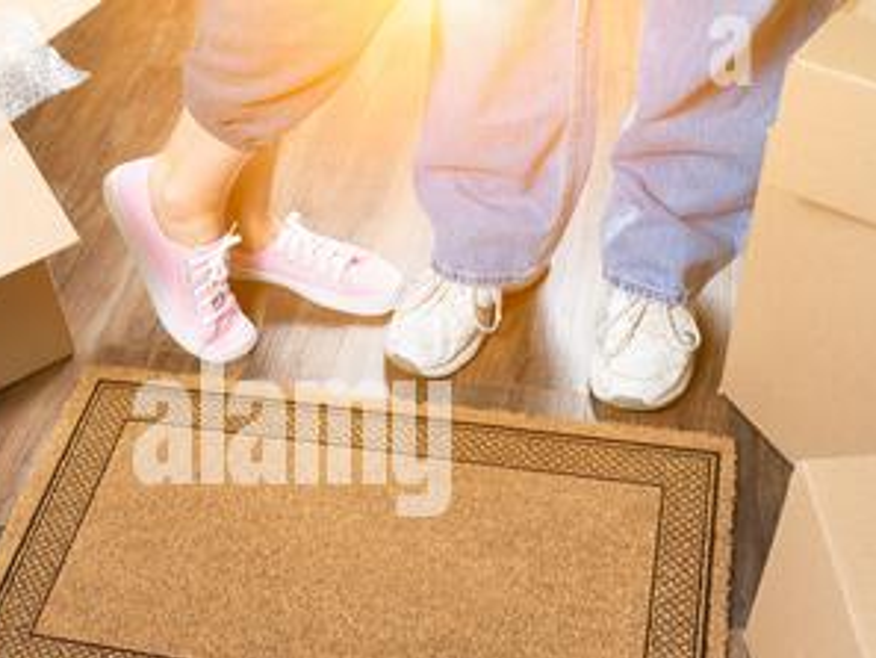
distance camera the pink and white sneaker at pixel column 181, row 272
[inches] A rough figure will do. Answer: It's 84 in away.
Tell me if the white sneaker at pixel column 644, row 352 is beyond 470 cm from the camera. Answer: no
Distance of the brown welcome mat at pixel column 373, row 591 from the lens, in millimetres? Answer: Roughly 1942 mm from the viewpoint.
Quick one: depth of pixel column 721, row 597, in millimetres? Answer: 1907 mm from the camera.
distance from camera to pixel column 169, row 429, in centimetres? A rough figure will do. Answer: Looks like 210 cm.
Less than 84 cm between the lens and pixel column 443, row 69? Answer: no
